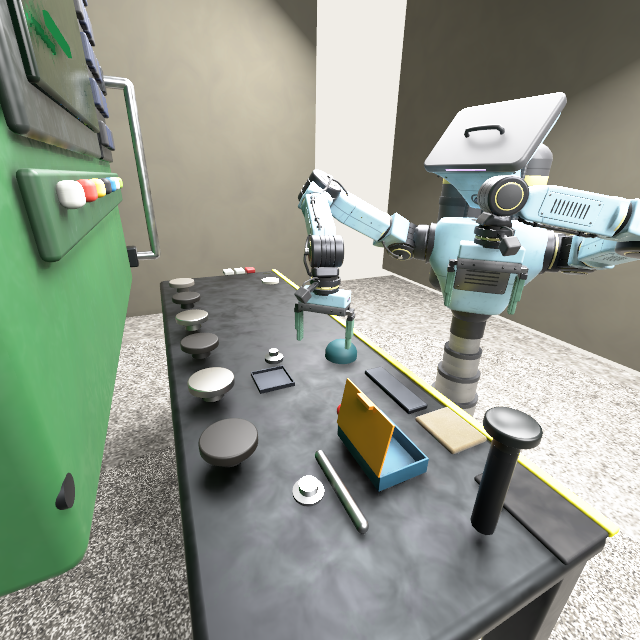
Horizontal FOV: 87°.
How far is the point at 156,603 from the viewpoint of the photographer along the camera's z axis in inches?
44.99

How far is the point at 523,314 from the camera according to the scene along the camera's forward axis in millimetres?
3419

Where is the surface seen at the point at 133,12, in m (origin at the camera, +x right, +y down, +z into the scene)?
(-1.459, -2.406, 2.646)

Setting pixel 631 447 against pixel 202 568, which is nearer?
pixel 202 568

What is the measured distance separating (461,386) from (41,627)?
1.56m

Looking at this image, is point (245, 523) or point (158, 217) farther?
point (158, 217)

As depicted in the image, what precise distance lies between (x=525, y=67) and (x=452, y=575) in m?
4.05

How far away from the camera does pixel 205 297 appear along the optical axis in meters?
1.56

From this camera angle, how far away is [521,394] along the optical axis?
7.590 feet

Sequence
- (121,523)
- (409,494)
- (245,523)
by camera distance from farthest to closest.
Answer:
(121,523), (409,494), (245,523)

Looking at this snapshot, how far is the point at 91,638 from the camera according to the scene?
1.05 metres

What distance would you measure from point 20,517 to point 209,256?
3.37 metres

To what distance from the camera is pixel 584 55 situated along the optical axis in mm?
2647

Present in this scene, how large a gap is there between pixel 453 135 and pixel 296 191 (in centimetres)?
297.0

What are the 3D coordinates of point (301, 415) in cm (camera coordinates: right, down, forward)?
(-4.4, 22.5, 79.6)

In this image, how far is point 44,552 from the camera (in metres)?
0.43

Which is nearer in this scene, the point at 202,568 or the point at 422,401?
the point at 202,568

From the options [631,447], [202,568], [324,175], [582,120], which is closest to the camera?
[202,568]

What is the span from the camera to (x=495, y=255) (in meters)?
0.63

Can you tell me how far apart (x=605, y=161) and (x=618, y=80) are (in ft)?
1.80

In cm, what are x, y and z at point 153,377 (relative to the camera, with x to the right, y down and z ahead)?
(-119.0, 41.1, 241.8)

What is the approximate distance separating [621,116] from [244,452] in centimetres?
348.9

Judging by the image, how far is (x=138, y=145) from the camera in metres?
1.56
